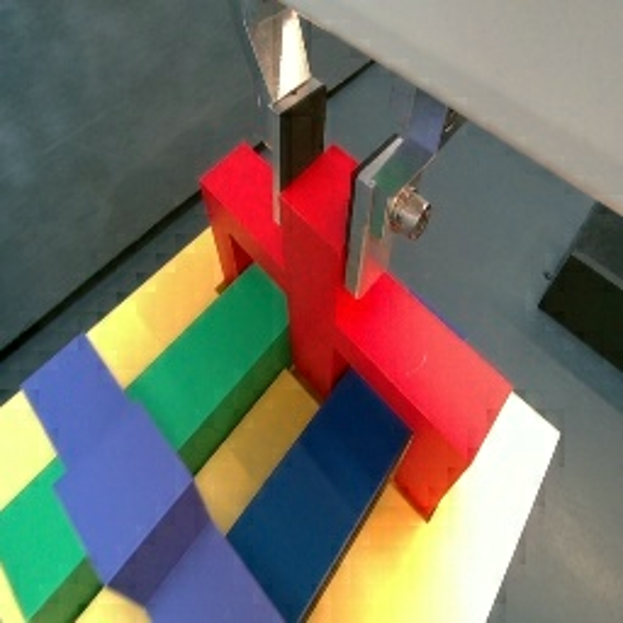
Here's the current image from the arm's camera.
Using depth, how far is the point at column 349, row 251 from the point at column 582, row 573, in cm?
22.2 cm
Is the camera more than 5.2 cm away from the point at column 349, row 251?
Yes
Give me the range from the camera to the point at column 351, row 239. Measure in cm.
12.0 cm
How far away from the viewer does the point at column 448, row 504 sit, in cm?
18.7 cm
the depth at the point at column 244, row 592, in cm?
13.1 cm
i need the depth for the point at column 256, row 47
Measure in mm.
113 mm
